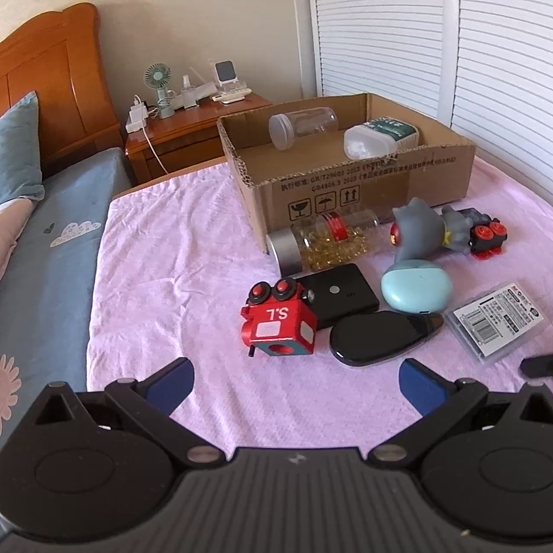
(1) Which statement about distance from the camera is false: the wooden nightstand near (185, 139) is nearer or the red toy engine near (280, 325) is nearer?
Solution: the wooden nightstand is nearer
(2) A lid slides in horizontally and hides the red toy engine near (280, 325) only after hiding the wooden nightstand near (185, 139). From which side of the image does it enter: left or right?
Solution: left
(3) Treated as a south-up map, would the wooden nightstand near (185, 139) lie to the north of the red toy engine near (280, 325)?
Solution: no
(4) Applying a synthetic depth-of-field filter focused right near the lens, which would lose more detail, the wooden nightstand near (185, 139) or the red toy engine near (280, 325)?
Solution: the wooden nightstand
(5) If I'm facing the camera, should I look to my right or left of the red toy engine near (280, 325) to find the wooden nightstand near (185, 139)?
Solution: right
